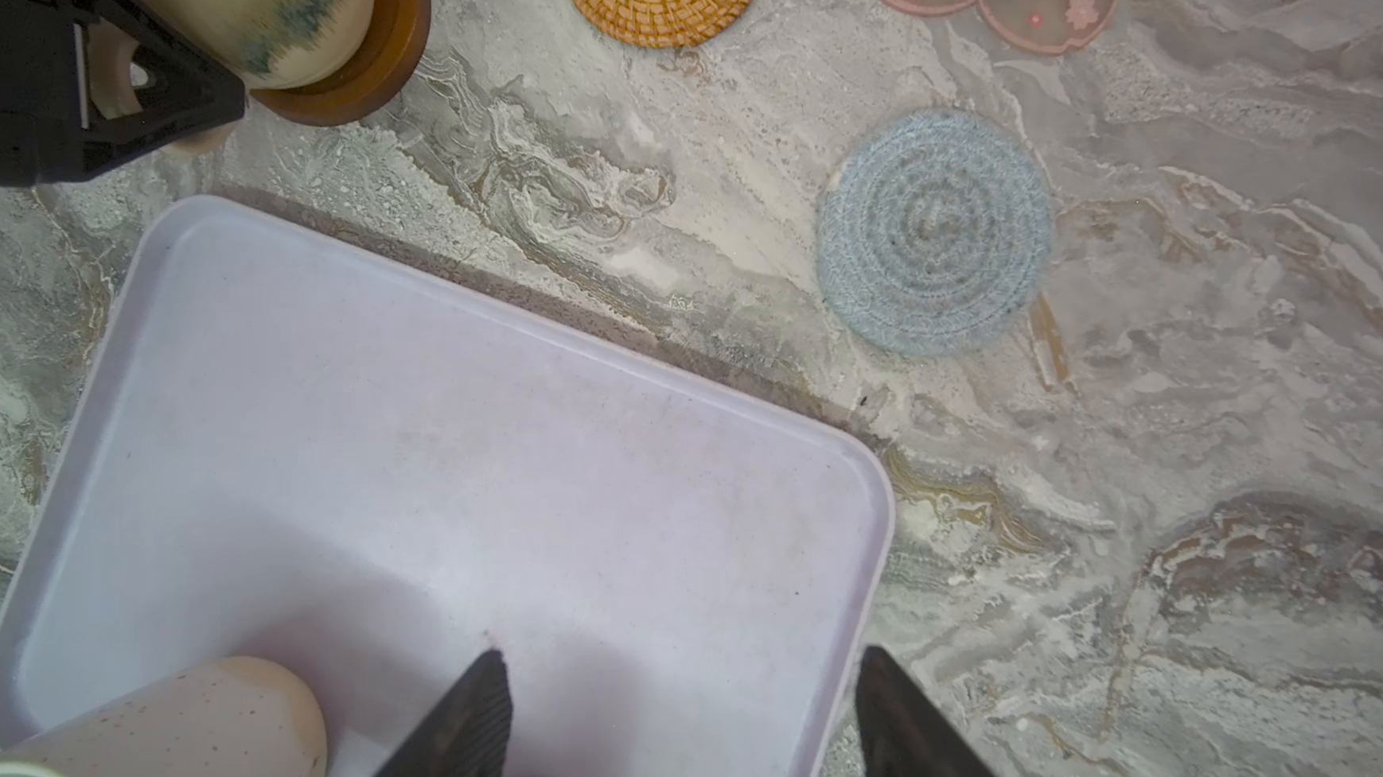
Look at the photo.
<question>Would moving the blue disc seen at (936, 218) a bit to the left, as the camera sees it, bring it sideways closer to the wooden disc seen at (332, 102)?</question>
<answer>yes</answer>
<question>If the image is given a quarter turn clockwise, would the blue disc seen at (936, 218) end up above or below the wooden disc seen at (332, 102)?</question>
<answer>below</answer>
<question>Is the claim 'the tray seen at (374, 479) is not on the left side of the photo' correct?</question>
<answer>no</answer>
